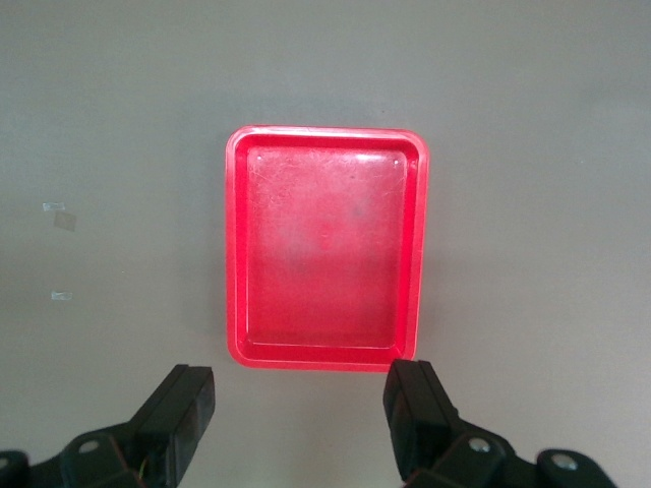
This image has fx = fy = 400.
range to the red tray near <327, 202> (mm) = 546
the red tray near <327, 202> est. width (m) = 0.262
